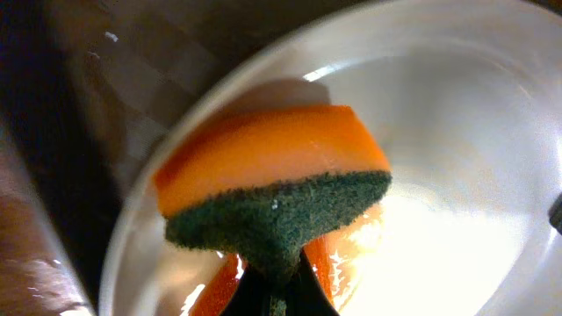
(1) Quick one: depth of the spot at (x=444, y=201), in inches? Just the number.
Solution: 4.6
(2) closer one? the spot at (x=249, y=61) / the spot at (x=433, y=217)
Solution: spot at (x=249, y=61)
(3) Report the depth value at the spot at (x=172, y=114). Use inches. Just the number.
Solution: 3.3
(4) Taking 4 inches as the threshold, is the spot at (x=160, y=150) beyond it from the camera? Answer yes or no.
Solution: No
(5) Check: the spot at (x=59, y=255) nearer than 5 inches to camera? Answer yes or no.
Solution: Yes
(6) what depth is the spot at (x=445, y=175) at
Use inches. Just the number.
Solution: 4.4
